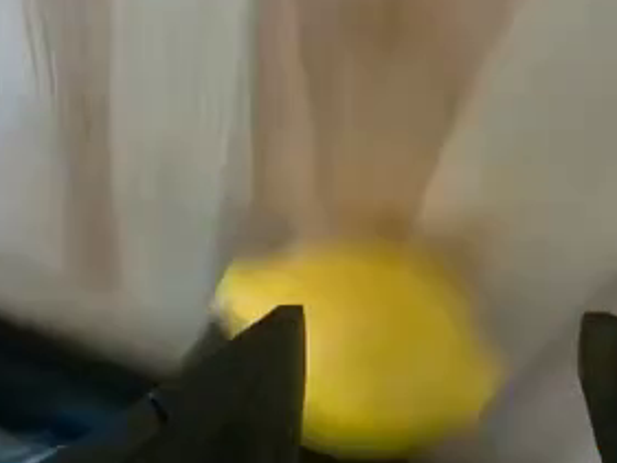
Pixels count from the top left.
Input: Depth check: which is nearer the camera, the yellow fruit seen at [356, 352] or the spot at [380, 62]?
1) the yellow fruit seen at [356, 352]
2) the spot at [380, 62]
Output: 2) the spot at [380, 62]
Input: Is the spot at [519, 407] or the spot at [405, 277] the nearer one?
1) the spot at [405, 277]
2) the spot at [519, 407]
Output: 1) the spot at [405, 277]
Input: Work out how far the spot at [442, 400] is from the camera's viewpoint.
1) 9.4 cm
2) 14.8 cm
Output: 2) 14.8 cm
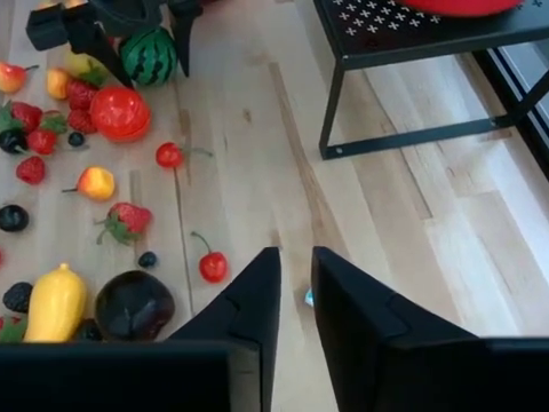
Input: Depth check: which is nearer the camera, the spot at [347, 133] or the cherry seen at [212, 266]?
1) the spot at [347, 133]
2) the cherry seen at [212, 266]
Output: 2) the cherry seen at [212, 266]
Input: Is the spot at [443, 109] or the spot at [292, 277] the nearer one?
1) the spot at [292, 277]
2) the spot at [443, 109]
Output: 1) the spot at [292, 277]
Input: Work out how far the spot at [528, 238] is from the camera's viewpoint.
1) 71.0 cm
2) 102.3 cm
3) 49.2 cm
4) 34.2 cm
Output: 4) 34.2 cm
